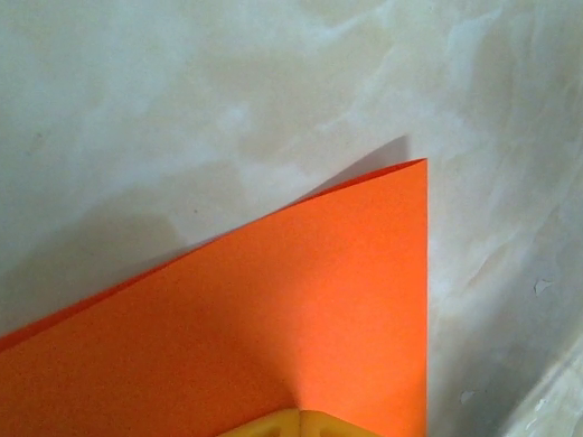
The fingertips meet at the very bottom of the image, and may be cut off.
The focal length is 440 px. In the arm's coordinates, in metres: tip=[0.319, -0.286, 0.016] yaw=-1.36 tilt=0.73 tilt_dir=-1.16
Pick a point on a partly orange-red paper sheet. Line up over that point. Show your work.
Partly orange-red paper sheet: pixel (294, 310)
Where the gripper would land: (296, 430)
Gap right in the image ~ -0.001 m
Gap up in the image ~ 0.029 m
Image right, in the arm's axes = (cos(yaw), sin(yaw)) = (cos(-1.36), sin(-1.36)) = (0.209, -0.978)
Image up, in the arm's axes = (-sin(yaw), cos(yaw)) = (0.978, 0.209)
Move = gap right * image right + gap up * image up = -0.001 * (0.209, -0.978) + 0.029 * (0.978, 0.209) = (0.028, 0.007) m
Target = tip + move = (0.319, -0.286) + (0.028, 0.007) = (0.347, -0.279) m
Distance to move = sqrt(0.028**2 + 0.007**2) = 0.029 m
Lined up already (within 0.02 m)? 0.029 >= 0.02, so no
